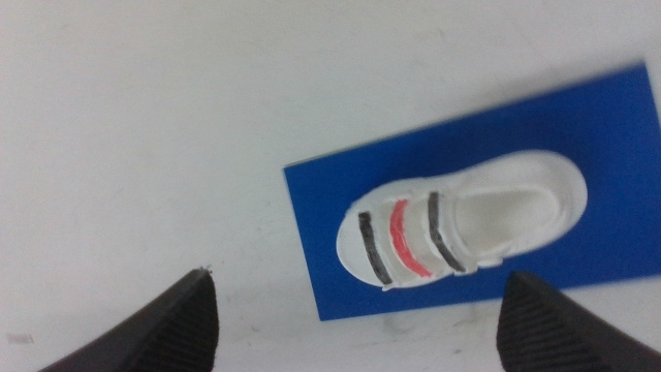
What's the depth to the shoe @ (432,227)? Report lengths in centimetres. 22.1 centimetres, roughly.
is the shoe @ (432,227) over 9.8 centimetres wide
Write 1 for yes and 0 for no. 0
